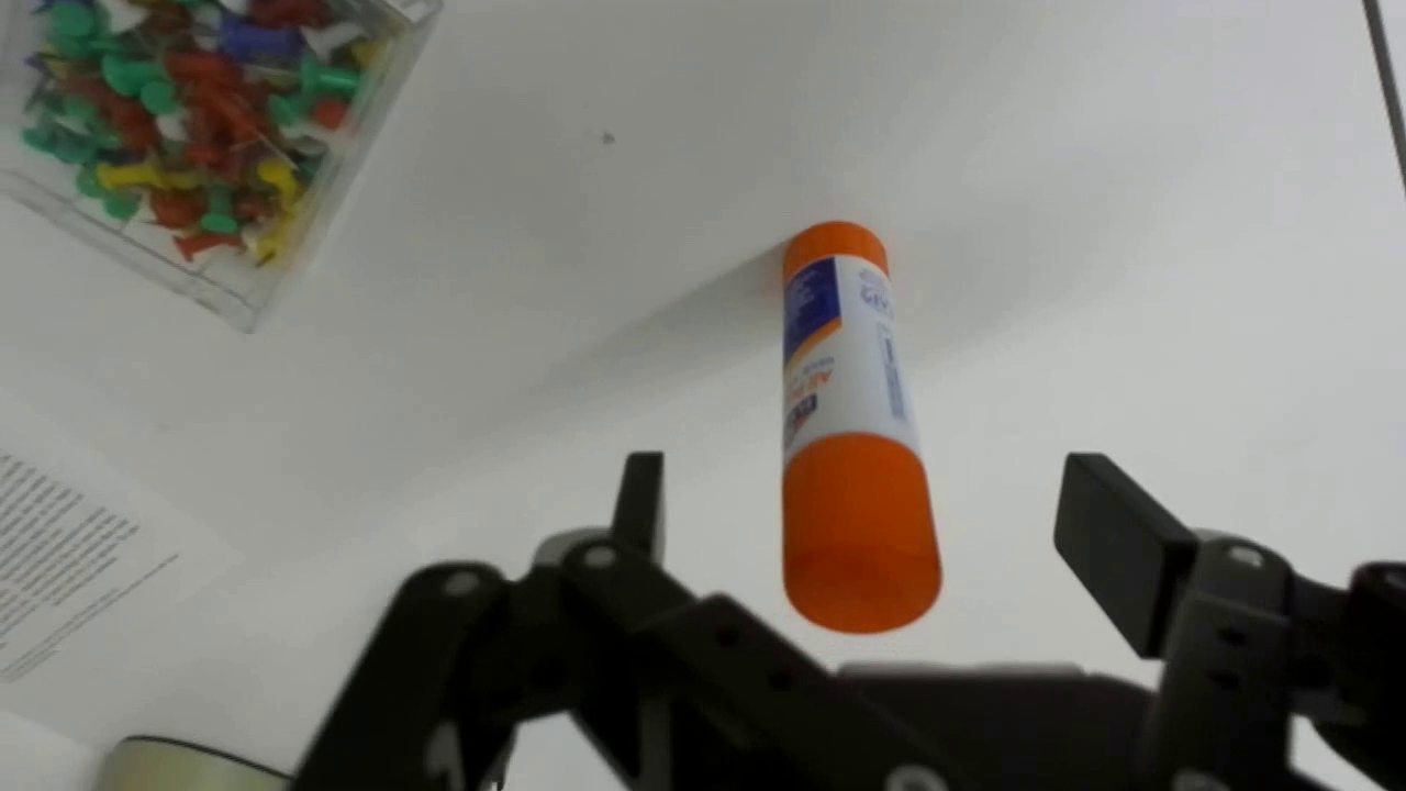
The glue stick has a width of 2.5 centimetres.
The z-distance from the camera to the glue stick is 13.3 centimetres.
